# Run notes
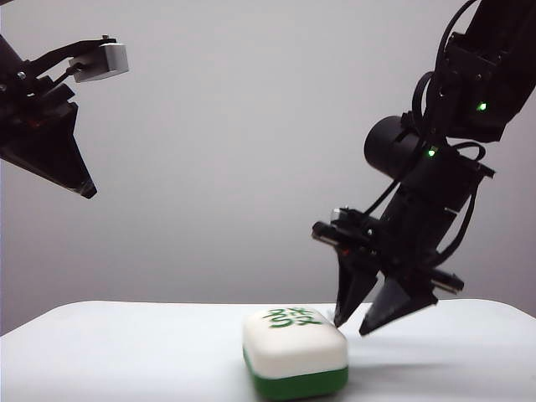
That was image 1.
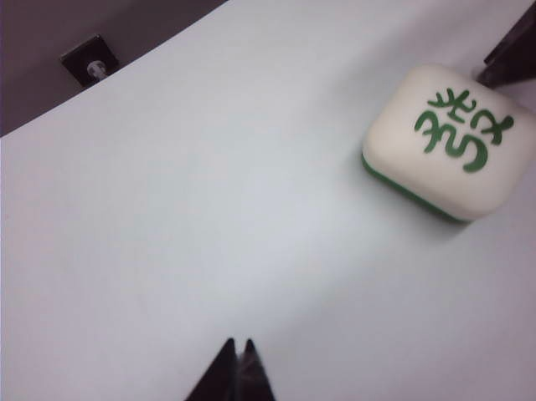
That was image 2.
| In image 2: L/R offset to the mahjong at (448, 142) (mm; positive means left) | -119 |
